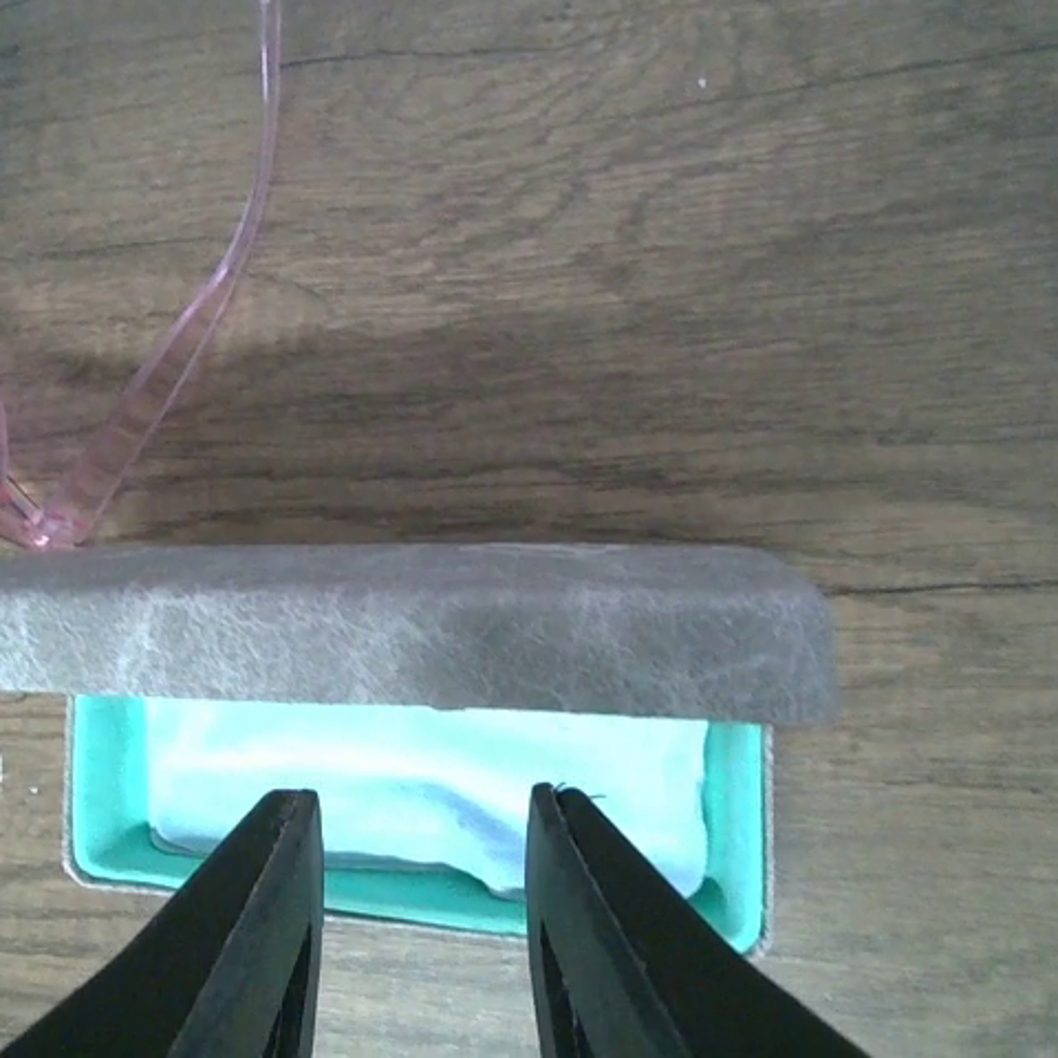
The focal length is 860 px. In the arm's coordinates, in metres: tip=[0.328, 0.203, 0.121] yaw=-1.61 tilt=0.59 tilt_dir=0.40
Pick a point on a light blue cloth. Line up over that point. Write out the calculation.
Light blue cloth: pixel (424, 787)
Where the gripper would land: (546, 720)
Offset right in the image ~ -0.028 m
Offset up in the image ~ -0.016 m
Image right, in the arm's axes = (cos(yaw), sin(yaw)) = (cos(-1.61), sin(-1.61)) = (-0.039, -0.999)
Image up, in the arm's axes = (-sin(yaw), cos(yaw)) = (0.999, -0.039)
Move = offset right * image right + offset up * image up = -0.028 * (-0.039, -0.999) + (-0.016) * (0.999, -0.039) = (-0.015, 0.029) m
New position = tip + move = (0.328, 0.203) + (-0.015, 0.029) = (0.313, 0.232) m
Distance to move = sqrt((-0.015)**2 + 0.029**2) = 0.033 m
Lined up to begin with (within 0.02 m)? 0.033 >= 0.02, so no
